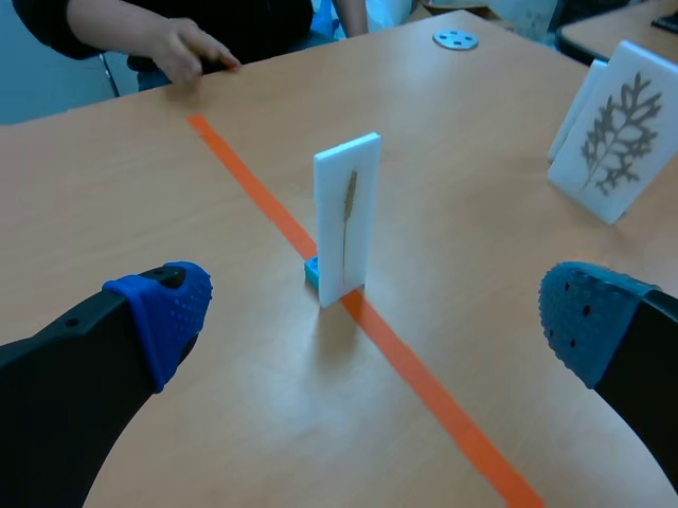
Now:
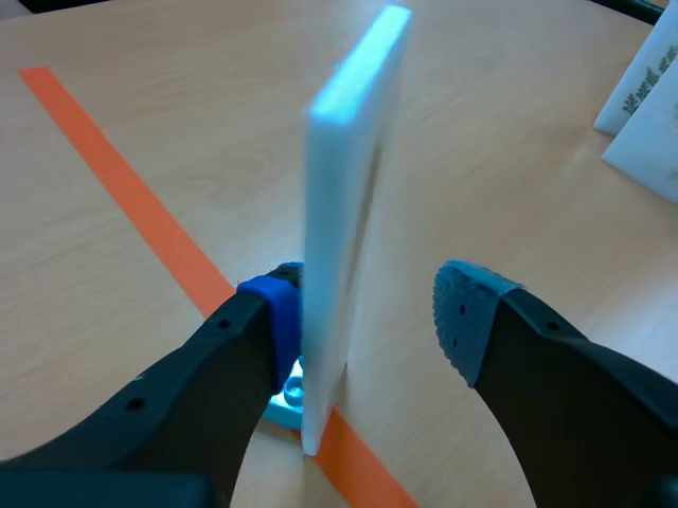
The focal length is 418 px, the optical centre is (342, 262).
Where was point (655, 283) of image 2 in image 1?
[556, 251]
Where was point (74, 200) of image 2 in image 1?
[226, 192]
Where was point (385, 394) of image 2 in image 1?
[387, 291]
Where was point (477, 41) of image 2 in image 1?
[478, 95]
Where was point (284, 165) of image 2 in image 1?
hidden
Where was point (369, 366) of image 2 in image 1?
[380, 279]
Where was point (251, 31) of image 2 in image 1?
[322, 88]
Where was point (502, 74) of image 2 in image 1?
[491, 119]
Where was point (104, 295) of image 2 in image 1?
[247, 239]
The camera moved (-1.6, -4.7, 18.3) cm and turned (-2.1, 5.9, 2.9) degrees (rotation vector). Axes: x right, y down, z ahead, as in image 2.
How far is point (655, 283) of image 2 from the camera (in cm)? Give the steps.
Match in image 1: (556, 251)
Lens distortion: small
With the camera's turn undone = (556, 251) rotated by (2.1, -5.9, -2.9) degrees = (503, 227)
Parallax in x = 503 - 655 = -152 px
Pixels from centre = 503 - 342 = 161 px
Depth = (focal length * move right - pixels from centre * move ahead) / parallax = (418 * (-1.6) - 161 * 18.3) / (-152) = (-668.8 - 2946.3) / (-152) = -3615.1 / (-152) = 23.8 cm
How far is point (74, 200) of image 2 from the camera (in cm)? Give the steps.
Match in image 1: (226, 192)
Lens distortion: small
With the camera's turn undone = (226, 192) rotated by (2.1, -5.9, -2.9) degrees = (173, 181)
Parallax in x = 173 - 74 = 99 px
Pixels from centre = 173 - 342 = -169 px
Depth = (focal length * move right - pixels from centre * move ahead) / parallax = (418 * (-1.6) - (-169) * 18.3) / 99 = (-668.8 - (-3092.7)) / 99 = 2423.9 / 99 = 24.5 cm
